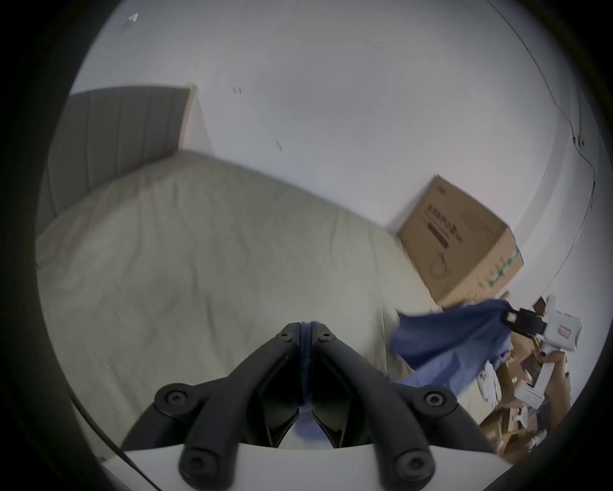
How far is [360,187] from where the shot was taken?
3.283 feet

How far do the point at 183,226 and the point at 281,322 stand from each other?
1.155 ft

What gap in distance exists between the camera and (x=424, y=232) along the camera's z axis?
92.7cm

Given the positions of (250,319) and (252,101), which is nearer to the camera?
(250,319)

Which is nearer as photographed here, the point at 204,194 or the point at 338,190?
the point at 204,194

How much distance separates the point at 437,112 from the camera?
66.9cm

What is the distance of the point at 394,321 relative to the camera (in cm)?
48.4

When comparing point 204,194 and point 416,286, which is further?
point 416,286

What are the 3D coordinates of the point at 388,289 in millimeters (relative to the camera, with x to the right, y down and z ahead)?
(298, 156, 604)

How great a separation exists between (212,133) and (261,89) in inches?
14.35

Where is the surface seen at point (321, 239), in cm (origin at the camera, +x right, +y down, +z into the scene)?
(5.1, -2.4, 65.5)

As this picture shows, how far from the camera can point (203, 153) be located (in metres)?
0.855

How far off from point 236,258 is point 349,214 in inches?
29.72

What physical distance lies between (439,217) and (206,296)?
1111 millimetres

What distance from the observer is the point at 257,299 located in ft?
1.194

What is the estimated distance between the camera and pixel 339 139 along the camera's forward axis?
2.767ft

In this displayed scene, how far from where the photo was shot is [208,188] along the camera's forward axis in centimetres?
59.4

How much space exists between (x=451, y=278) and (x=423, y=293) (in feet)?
0.517

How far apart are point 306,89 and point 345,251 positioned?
2.680 ft

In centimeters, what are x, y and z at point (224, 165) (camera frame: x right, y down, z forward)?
(-43.2, -42.4, 82.3)

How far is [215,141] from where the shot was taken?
32.65 inches

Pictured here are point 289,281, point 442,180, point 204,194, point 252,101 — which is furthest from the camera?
point 442,180

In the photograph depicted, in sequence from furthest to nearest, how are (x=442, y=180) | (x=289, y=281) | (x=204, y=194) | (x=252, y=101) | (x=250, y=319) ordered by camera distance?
(x=442, y=180) > (x=252, y=101) > (x=204, y=194) > (x=289, y=281) > (x=250, y=319)
